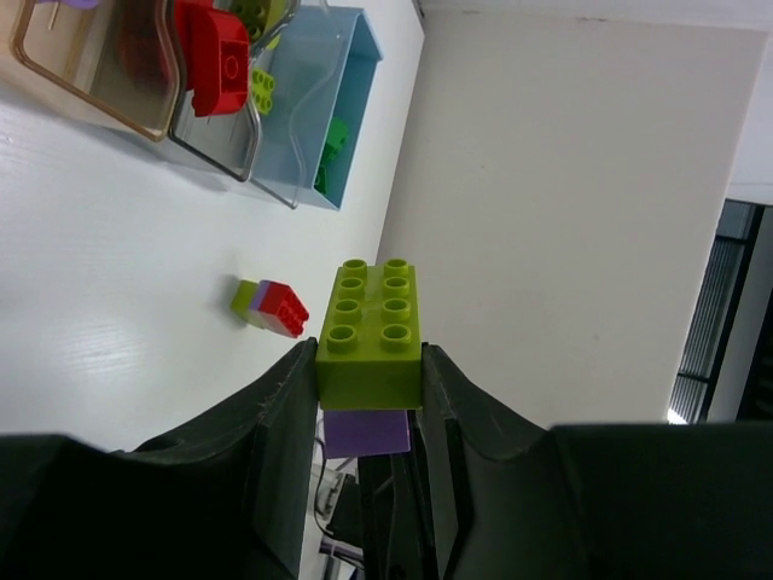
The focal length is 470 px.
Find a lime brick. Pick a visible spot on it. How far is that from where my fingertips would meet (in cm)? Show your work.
Where the fingertips would meet: at (369, 349), depth ≈ 14.9 cm
Lime brick: at (368, 353), depth ≈ 13.9 cm
Forward = object depth − fingertip depth = 13.9 − 14.9 = -1.0 cm
Right of the fingertips ≈ 0.0 cm
Down from the fingertips ≈ 0.0 cm
Straight-line distance = √(forward² + right² + down²) = √((-1.0)² + 0.0² + 0.0²) = 1.0 cm
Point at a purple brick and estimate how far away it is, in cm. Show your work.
Location: (355, 434)
Opposite edges: (325, 435), (409, 429)
Size in the image = √((409 − 325)² + (435 − 429)²) = 84 px
Real size ≈ 3.2 cm
Distance = focal length × real size / size in the image = 470 × 3.2 / 84 = 17.9 cm
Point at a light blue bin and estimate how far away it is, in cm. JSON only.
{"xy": [309, 48], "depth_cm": 41.6}
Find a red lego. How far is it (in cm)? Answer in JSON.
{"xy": [283, 311], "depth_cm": 43.8}
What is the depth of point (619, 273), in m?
0.809
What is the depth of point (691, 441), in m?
0.033
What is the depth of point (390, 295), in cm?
16.7
